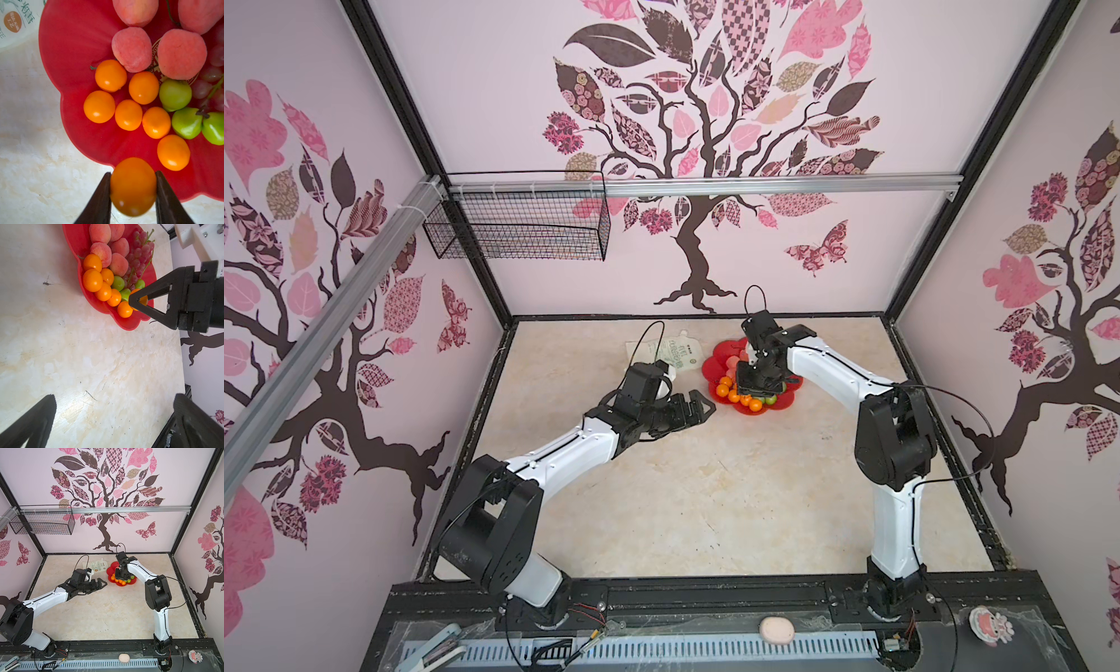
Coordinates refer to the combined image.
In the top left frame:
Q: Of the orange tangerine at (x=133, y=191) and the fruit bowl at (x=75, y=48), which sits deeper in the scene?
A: the fruit bowl
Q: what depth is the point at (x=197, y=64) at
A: 3.6 inches
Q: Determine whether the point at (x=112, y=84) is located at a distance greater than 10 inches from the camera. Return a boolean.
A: false
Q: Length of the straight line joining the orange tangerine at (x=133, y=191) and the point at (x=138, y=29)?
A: 4.6 inches
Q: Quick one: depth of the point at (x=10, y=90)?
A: 9.4 inches
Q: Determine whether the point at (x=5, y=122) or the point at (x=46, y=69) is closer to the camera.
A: the point at (x=46, y=69)
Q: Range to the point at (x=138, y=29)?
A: 4.2 inches
